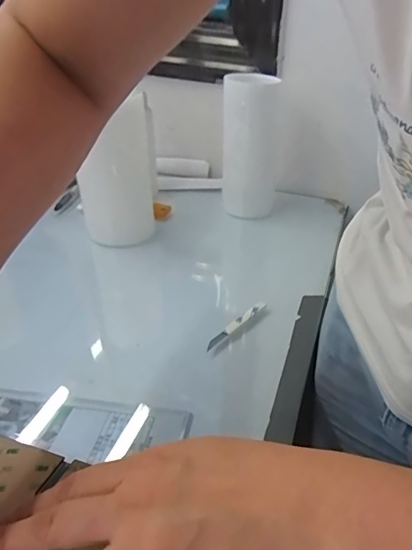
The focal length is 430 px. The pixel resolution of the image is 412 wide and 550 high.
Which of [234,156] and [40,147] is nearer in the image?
[40,147]

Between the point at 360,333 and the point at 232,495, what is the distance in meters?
0.19

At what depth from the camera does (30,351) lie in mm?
661

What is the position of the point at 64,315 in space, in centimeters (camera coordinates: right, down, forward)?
(-21.4, 6.8, 69.4)

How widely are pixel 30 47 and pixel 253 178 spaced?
49.7 cm

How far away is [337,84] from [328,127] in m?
0.07

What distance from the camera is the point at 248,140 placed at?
0.72 metres

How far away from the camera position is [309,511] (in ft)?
0.55

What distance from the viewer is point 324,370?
0.42 m

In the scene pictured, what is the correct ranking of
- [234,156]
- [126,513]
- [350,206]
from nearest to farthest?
[126,513], [234,156], [350,206]

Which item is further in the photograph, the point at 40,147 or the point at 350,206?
the point at 350,206

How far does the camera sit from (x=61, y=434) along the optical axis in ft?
1.26

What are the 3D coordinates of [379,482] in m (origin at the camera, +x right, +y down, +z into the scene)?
(0.074, 0.089, 0.167)

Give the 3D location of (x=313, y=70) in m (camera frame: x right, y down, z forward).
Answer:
(0.190, -0.342, 0.781)

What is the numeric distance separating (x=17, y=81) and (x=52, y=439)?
273 mm

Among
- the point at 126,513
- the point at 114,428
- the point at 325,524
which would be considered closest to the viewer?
the point at 325,524

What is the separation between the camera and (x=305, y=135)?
816 mm

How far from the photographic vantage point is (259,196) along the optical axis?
0.77 m

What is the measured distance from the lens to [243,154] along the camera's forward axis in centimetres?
72.8

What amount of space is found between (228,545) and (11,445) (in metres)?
0.16

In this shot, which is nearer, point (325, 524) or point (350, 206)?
point (325, 524)

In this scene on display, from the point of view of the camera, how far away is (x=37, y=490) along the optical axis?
244 mm

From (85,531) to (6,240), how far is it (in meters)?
0.17
